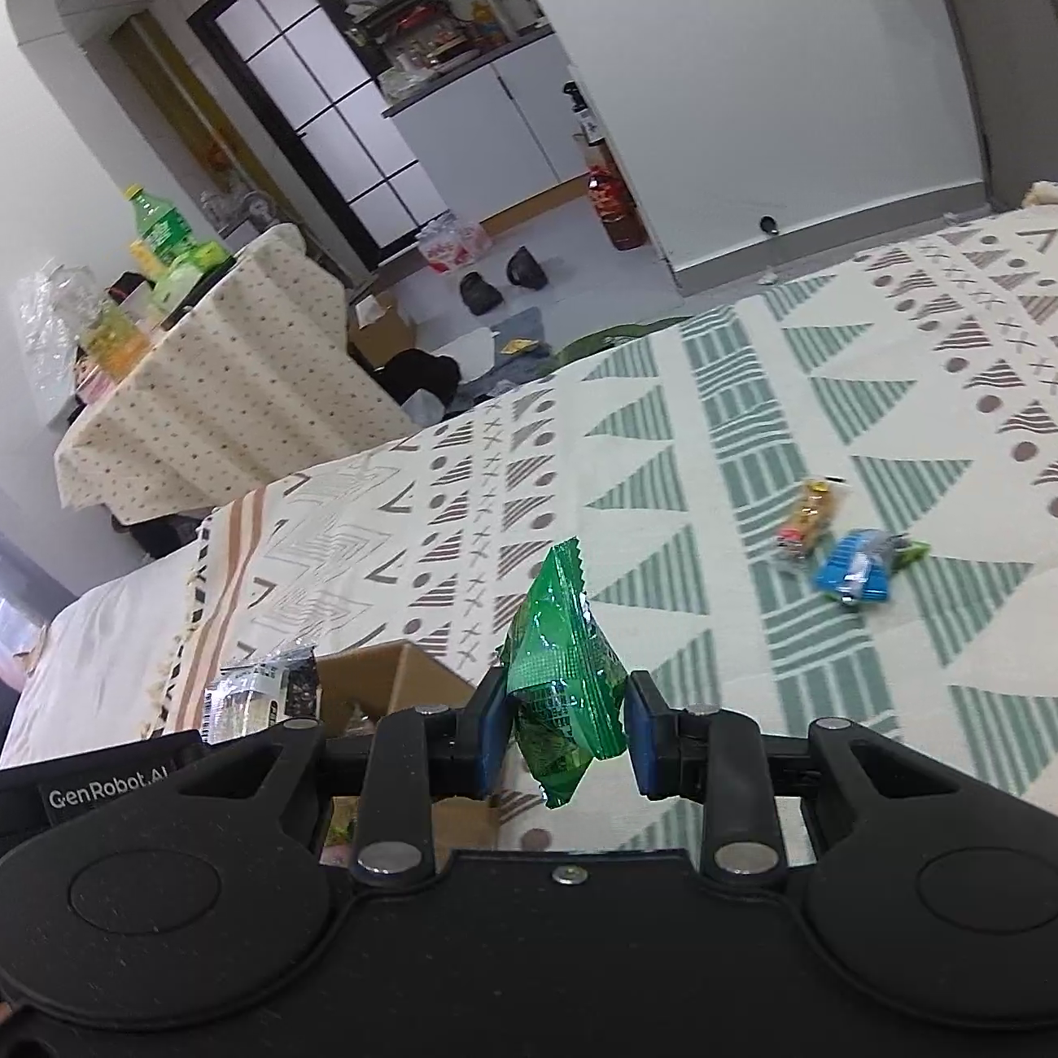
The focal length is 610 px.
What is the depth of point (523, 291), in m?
1.906
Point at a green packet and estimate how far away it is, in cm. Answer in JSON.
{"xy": [563, 670], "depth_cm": 12.4}
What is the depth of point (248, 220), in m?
2.407
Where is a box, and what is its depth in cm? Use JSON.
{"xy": [347, 688], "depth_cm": 33.3}
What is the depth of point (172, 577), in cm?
74.6
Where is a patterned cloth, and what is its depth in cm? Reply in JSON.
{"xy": [251, 391], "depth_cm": 77.8}
